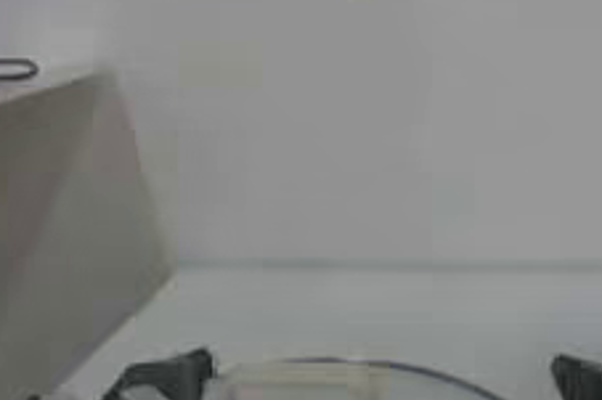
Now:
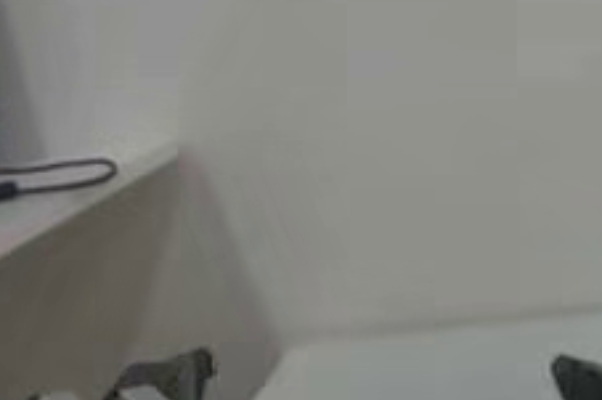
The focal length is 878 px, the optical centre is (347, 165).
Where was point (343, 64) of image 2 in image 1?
[269, 7]
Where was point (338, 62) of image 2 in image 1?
[264, 4]
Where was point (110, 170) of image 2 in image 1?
[31, 70]
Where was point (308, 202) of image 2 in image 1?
[219, 133]
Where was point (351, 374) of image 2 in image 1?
[236, 296]
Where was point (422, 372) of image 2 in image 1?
[303, 300]
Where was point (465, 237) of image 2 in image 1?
[360, 184]
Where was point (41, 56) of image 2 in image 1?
out of view
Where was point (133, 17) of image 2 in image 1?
out of view
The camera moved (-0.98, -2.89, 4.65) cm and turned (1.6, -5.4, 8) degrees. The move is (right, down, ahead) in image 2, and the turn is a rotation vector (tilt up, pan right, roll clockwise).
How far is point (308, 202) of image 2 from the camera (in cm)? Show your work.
Same point in image 1: (219, 133)
Lens distortion: small
Without the rotation = (219, 133) rotated by (-1.6, 5.4, -8) degrees = (301, 170)
Shift in y = 170 - 202 = -32 px
Pixels from centre = 170 - 165 = 5 px
Depth = (focal length * move down - pixels from centre * move ahead) / shift = (878 * (-2.89) - 5 * 4.65) / (-32) = (-2537.42 - 23.25) / (-32) = -2560.67 / (-32) = 80.0 cm
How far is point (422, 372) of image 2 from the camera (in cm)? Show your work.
Same point in image 1: (303, 300)
Lens distortion: small
Without the rotation = (303, 300) rotated by (-1.6, 5.4, -8) degrees = (407, 324)
Shift in y = 324 - 372 = -48 px
Pixels from centre = 324 - 165 = 159 px
Depth = (focal length * move down - pixels from centre * move ahead) / shift = (878 * (-2.89) - 159 * 4.65) / (-48) = (-2537.42 - 739.35) / (-48) = -3276.77 / (-48) = 68.3 cm
